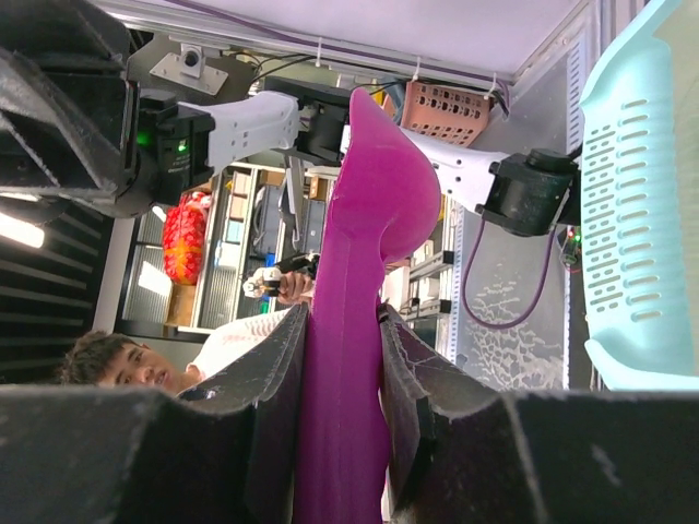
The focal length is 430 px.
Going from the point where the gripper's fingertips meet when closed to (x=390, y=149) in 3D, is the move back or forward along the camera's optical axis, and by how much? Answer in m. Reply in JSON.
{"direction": "forward", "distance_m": 0.020}

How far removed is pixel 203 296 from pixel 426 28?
10.771 ft

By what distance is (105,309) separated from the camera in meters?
3.636

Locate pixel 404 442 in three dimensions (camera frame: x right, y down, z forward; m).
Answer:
(0.009, 0.030, 0.072)

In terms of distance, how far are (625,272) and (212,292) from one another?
3.564 meters

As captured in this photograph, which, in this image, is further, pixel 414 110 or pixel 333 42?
pixel 414 110

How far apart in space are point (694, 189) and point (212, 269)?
3.577 meters

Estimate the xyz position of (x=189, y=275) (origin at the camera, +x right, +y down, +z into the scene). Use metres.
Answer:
(-1.302, 0.099, 3.467)

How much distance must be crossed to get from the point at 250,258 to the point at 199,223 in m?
0.510

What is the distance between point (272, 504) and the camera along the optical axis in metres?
0.074

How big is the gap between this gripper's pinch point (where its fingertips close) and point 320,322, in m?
0.026

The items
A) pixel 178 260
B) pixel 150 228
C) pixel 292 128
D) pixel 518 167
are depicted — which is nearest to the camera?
pixel 518 167

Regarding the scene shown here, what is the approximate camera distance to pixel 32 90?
0.470 ft

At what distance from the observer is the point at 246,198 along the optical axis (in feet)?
12.203

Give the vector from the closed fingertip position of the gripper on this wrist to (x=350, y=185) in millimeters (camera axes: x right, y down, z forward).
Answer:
(2, -46, 11)

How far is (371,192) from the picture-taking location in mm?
161

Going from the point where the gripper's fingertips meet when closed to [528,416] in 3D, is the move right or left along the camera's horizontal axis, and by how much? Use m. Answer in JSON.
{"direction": "right", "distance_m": 0.016}

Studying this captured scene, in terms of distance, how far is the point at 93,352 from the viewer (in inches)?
38.16

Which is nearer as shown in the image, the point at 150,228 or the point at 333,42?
the point at 333,42

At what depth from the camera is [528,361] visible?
604 mm

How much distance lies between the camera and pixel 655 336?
0.967ft

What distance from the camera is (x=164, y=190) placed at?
34.0 centimetres

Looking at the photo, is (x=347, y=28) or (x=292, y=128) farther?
(x=347, y=28)

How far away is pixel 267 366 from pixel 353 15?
698 mm

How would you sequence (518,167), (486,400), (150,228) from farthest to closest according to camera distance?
(150,228), (518,167), (486,400)

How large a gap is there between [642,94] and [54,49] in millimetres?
393

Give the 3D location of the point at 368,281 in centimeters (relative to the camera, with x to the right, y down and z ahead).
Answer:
(0.6, 0.6, 13.7)
